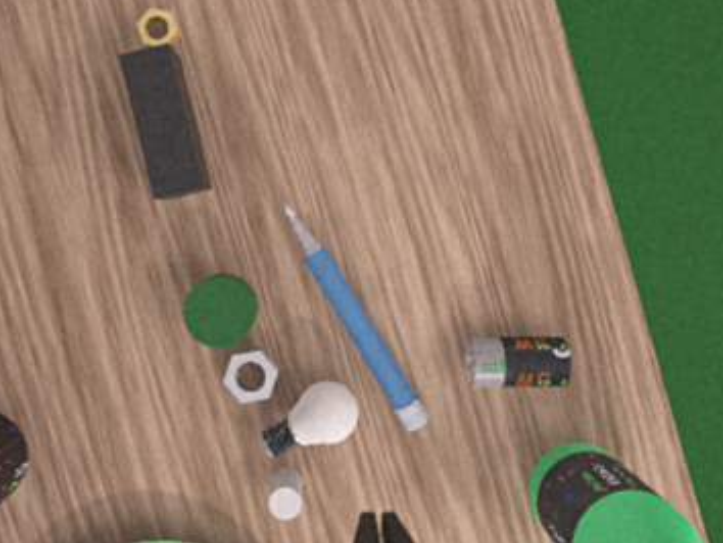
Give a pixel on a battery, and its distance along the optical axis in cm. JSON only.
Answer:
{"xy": [517, 362], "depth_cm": 40.1}

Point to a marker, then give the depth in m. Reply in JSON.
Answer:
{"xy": [360, 327], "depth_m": 0.406}

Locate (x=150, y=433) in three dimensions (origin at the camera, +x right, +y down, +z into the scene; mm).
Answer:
(-116, 89, 418)

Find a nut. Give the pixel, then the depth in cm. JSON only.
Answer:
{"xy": [252, 390], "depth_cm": 40.9}

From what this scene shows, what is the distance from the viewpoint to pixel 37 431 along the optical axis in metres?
0.414

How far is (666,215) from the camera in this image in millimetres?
1234

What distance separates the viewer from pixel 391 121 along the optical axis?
16.25 inches

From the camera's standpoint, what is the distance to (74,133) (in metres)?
0.403

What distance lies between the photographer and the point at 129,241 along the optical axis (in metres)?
0.409

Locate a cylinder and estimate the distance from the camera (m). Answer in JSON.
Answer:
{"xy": [221, 311], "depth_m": 0.391}

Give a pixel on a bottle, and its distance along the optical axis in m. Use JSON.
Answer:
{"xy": [625, 541], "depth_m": 0.337}

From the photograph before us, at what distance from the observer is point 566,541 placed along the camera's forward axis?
37.0cm

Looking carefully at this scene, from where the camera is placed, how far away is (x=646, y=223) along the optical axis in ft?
4.045

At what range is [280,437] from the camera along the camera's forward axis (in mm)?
400

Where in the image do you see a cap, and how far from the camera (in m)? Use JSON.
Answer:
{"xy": [286, 495], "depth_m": 0.394}

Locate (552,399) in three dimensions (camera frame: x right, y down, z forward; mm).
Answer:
(103, 69, 430)
